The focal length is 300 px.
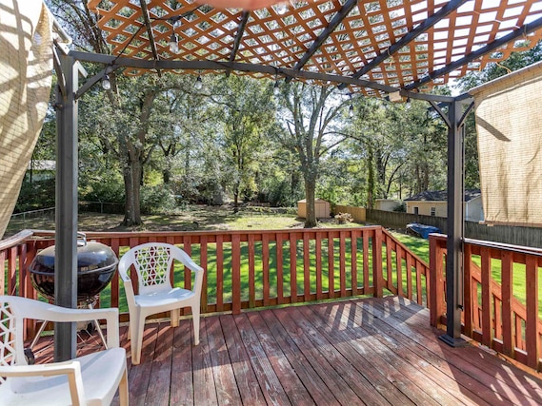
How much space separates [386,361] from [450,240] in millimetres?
1163

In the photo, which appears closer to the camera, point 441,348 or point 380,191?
point 441,348

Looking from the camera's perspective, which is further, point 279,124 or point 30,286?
point 279,124

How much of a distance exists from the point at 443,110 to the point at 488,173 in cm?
88

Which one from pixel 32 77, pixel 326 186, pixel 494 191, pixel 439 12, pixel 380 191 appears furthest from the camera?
pixel 380 191

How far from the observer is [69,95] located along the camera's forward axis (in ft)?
6.40

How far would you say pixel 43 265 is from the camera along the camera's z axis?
2.22 meters

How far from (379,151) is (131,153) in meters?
11.2

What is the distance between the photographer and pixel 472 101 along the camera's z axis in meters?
2.38

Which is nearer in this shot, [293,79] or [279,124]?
[293,79]

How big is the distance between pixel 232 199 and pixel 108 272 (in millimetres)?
20208

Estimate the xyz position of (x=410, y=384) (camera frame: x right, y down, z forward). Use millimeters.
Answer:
(931, 1215, 1956)

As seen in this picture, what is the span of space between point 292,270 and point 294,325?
66 centimetres

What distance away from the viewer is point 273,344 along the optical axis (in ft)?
8.22

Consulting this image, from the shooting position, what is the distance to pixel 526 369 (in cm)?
239

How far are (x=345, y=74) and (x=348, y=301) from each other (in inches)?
96.7

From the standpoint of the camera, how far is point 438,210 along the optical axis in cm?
1614

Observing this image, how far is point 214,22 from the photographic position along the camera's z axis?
79.1 inches

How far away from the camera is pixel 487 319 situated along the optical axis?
2347 mm

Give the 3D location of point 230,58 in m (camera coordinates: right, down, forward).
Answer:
(-0.31, -1.14, 2.35)

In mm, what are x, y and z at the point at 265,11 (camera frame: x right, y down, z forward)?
(-36, -1295, 2014)

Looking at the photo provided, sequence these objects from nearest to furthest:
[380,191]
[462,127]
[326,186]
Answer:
[462,127] < [326,186] < [380,191]

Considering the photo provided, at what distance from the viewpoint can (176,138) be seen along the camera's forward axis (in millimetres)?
11128
